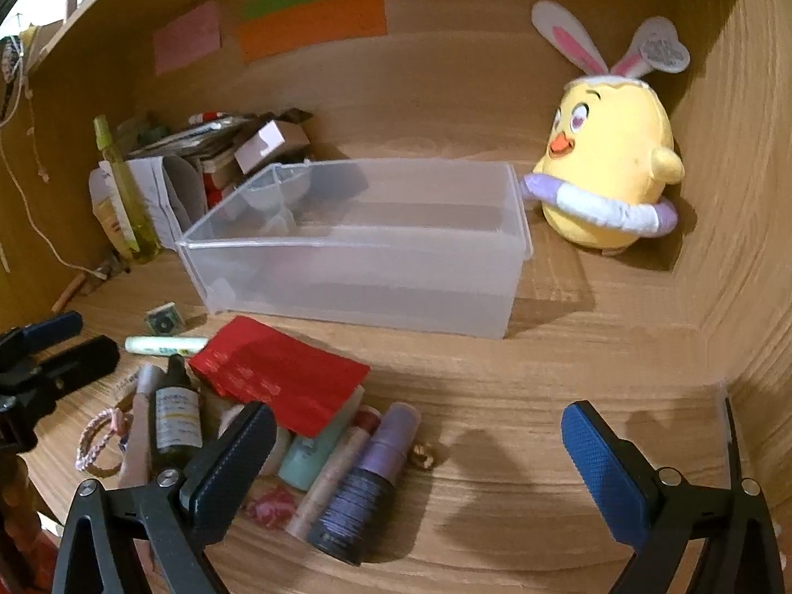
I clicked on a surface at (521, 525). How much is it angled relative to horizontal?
around 0°
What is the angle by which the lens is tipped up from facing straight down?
around 50°
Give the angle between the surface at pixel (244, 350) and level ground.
around 4°
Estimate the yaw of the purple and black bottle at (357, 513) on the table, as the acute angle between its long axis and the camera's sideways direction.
around 63°
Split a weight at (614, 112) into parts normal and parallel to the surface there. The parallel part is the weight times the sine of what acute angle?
around 53°
